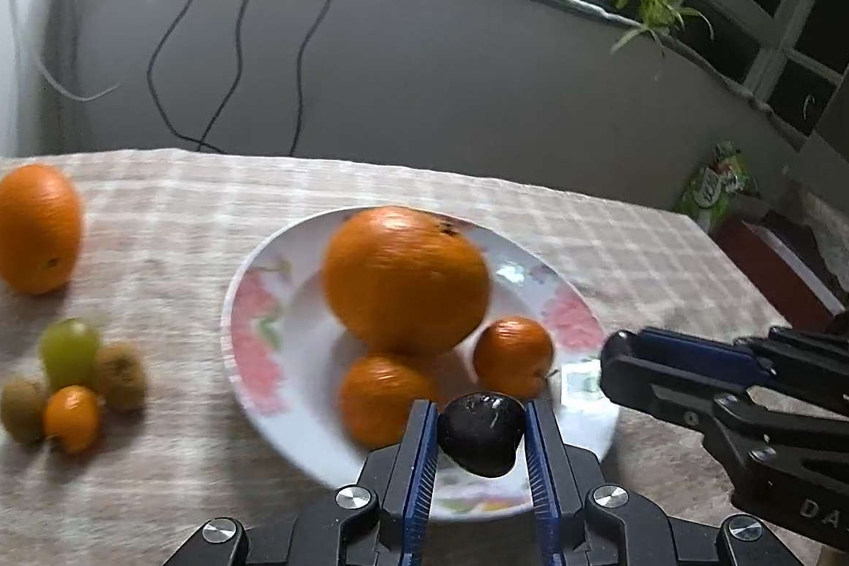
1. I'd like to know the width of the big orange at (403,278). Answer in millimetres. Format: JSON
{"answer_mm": 67}
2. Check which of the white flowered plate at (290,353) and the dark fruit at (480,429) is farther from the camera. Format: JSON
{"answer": "white flowered plate"}
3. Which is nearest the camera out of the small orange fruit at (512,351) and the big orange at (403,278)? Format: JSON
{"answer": "big orange"}
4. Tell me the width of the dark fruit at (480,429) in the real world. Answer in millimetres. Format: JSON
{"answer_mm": 22}
